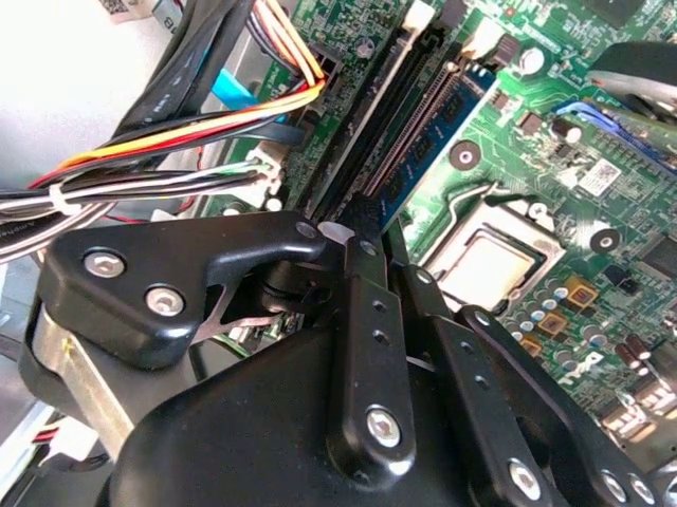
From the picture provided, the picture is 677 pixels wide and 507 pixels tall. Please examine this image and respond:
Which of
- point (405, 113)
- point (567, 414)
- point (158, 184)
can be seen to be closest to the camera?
point (567, 414)

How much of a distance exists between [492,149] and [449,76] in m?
0.035

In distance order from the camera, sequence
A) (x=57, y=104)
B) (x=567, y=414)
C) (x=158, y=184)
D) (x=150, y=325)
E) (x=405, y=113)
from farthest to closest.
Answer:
1. (x=57, y=104)
2. (x=405, y=113)
3. (x=158, y=184)
4. (x=567, y=414)
5. (x=150, y=325)

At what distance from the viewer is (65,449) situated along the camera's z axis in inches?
5.23

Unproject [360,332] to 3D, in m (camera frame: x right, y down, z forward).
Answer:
(0.005, 0.016, 0.084)

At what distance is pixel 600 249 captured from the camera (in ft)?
0.593

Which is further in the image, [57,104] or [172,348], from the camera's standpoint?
[57,104]

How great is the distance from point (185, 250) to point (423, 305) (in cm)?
6.3

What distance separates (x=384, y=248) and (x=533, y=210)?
0.229 feet

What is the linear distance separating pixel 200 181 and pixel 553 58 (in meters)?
0.127

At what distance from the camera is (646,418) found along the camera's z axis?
22.2 centimetres

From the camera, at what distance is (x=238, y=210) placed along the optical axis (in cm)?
17.0

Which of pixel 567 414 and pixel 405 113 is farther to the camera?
pixel 405 113

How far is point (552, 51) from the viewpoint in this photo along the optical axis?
5.64 inches

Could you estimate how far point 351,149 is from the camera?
0.150 m

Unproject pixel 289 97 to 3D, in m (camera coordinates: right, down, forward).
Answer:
(-0.014, -0.044, 0.119)

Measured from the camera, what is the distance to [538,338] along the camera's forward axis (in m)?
0.207

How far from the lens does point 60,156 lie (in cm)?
18.4

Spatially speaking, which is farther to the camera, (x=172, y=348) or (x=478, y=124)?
(x=478, y=124)

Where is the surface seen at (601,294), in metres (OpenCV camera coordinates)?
(0.123, 0.021, 0.193)

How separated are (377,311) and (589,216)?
0.129m

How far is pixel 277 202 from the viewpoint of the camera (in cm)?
16.3

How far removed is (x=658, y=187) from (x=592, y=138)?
0.124 ft
